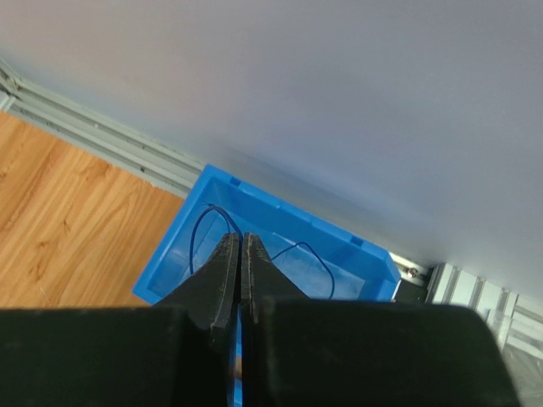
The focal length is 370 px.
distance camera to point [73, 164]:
49.4 cm
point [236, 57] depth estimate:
27.3 cm
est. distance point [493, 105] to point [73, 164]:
49.2 cm
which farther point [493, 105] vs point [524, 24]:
Point [493, 105]
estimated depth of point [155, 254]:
35.0 cm
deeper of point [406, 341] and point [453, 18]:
Point [453, 18]
